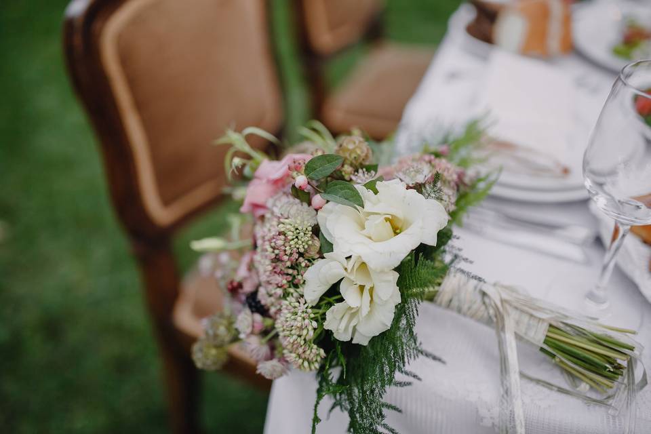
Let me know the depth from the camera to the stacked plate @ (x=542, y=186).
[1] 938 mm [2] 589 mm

[1] 938 mm

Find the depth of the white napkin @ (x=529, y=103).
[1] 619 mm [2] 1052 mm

[2] 1052 mm

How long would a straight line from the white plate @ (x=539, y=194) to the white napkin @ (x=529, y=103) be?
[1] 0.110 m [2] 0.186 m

[2] 0.186 m

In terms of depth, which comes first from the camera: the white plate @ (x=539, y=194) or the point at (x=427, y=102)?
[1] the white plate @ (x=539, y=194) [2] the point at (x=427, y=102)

[1] the white plate @ (x=539, y=194)

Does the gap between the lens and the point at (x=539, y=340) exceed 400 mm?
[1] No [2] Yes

[2] Yes

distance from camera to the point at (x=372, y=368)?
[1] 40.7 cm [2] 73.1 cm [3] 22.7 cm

[2] 73.1 cm

